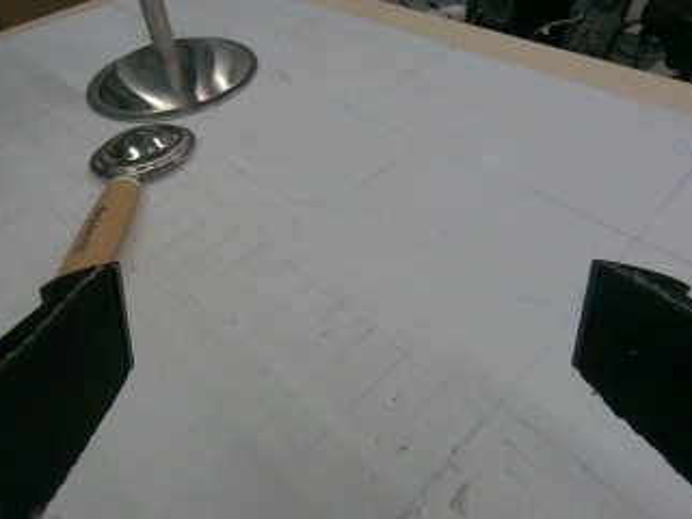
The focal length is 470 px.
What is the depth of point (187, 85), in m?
0.379
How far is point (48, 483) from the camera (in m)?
0.067
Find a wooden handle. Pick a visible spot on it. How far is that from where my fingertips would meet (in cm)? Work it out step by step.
Where the fingertips would meet: pixel (337, 286), depth ≈ 11.2 cm
Wooden handle: pixel (91, 251), depth ≈ 23.3 cm
Forward = object depth - fingertip depth = 23.3 - 11.2 = 12.1 cm
Right of the fingertips ≈ -11.2 cm
Down from the fingertips ≈ -1.0 cm
Straight-line distance = sqrt(forward^2 + right^2 + down^2) = sqrt(12.1^2 + (-11.2)^2 + (-1.0)^2) = 16.5 cm
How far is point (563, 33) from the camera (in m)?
1.454
